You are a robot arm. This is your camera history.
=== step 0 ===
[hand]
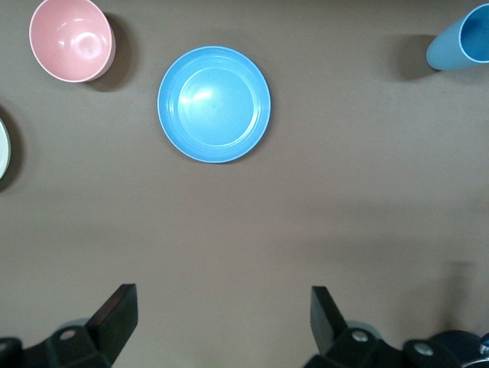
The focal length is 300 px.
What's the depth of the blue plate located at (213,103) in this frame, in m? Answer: Somewhere near 0.532m.
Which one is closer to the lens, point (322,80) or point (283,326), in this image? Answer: That's point (322,80).
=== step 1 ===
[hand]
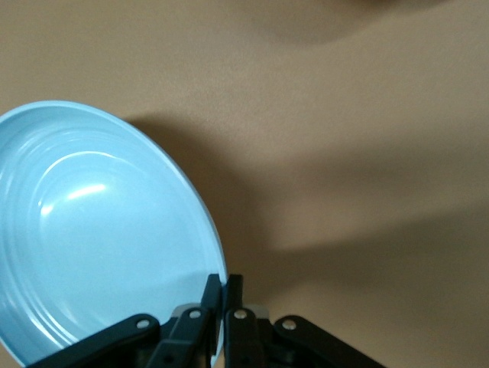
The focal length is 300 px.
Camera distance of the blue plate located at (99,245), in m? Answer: Looks like 0.187m.
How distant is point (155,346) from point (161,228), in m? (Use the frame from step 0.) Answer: Close to 0.261m.
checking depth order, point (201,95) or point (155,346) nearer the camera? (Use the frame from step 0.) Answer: It looks like point (201,95) is nearer.
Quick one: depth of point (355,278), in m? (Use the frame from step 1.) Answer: Approximately 0.203m.
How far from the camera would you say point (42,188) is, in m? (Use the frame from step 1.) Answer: About 0.178m.
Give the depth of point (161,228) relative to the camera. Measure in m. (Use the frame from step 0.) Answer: It's about 0.579m away.
